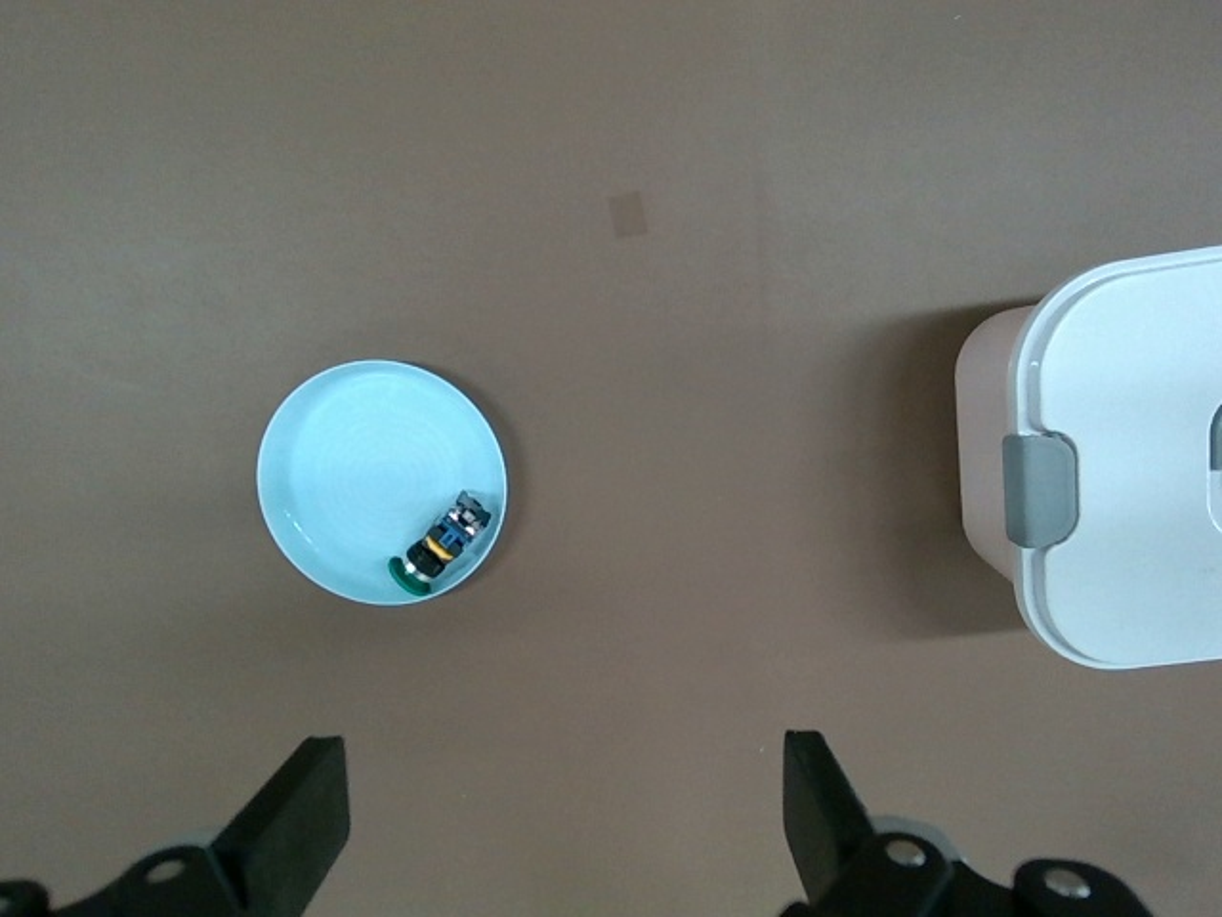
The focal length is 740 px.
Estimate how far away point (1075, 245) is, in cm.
53.5
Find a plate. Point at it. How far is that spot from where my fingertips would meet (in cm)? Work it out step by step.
Where the fingertips would meet: at (570, 746), depth ≈ 16.4 cm
Plate: at (371, 449), depth ≈ 55.9 cm
Ahead = object depth − fingertip depth = 55.9 − 16.4 = 39.5 cm
Right of the fingertips ≈ -17.5 cm
Down from the fingertips ≈ -7.5 cm
Distance = √(ahead² + right² + down²) = √(39.5² + (-17.5)² + (-7.5)²) = 43.8 cm
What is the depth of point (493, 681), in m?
0.593
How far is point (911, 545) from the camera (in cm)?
57.4
